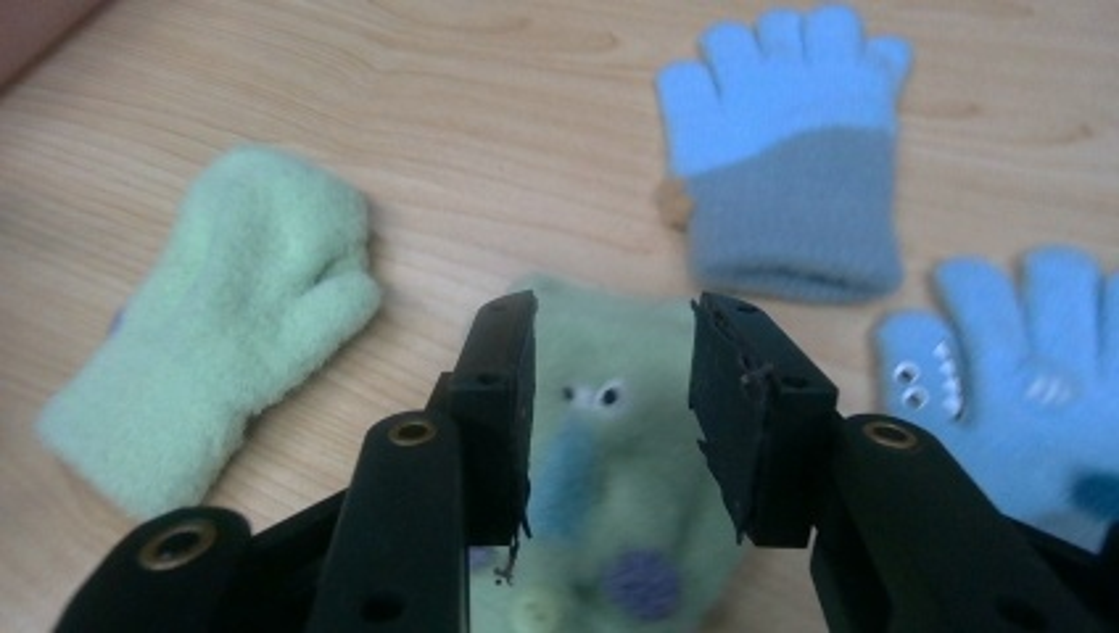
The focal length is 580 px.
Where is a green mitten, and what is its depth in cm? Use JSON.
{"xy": [257, 294], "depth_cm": 17.0}
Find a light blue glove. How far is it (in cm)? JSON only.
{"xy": [1001, 375], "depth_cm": 14.5}
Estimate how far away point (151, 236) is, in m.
0.215
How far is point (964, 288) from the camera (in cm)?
15.9
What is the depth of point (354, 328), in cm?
17.3
